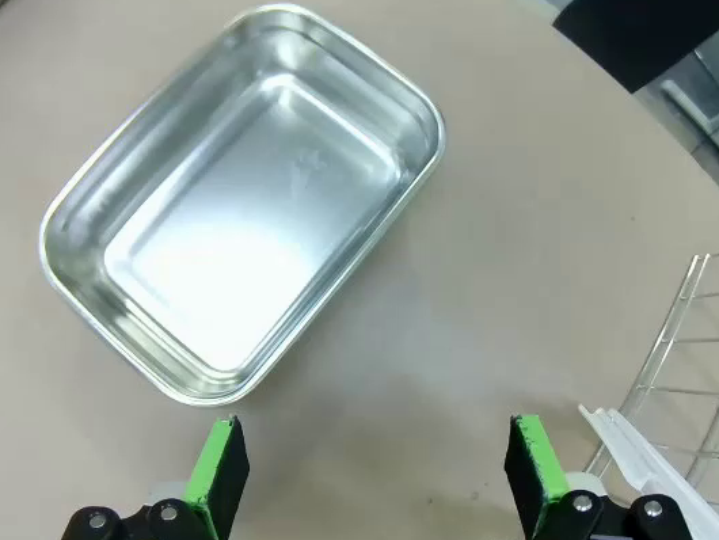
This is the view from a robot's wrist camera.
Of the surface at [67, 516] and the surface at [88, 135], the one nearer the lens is the surface at [67, 516].
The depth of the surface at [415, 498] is 0.239 meters.
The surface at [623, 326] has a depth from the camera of 0.259 meters.
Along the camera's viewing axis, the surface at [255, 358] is 0.245 meters out.
